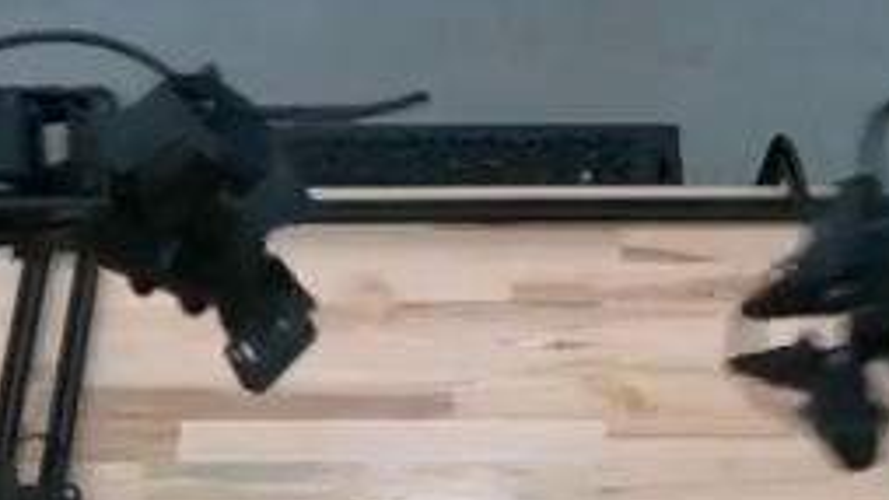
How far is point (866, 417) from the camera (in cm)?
62.6
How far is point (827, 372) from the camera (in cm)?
62.4
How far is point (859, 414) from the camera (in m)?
0.62
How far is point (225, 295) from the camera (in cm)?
68.4
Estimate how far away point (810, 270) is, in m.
0.62
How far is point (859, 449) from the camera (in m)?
0.62
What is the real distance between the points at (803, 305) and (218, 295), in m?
0.37
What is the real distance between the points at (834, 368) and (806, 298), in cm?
10.5
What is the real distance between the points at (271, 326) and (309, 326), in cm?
2.2
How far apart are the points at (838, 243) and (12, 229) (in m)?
0.43
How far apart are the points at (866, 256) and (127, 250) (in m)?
0.41
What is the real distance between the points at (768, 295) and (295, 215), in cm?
30.4
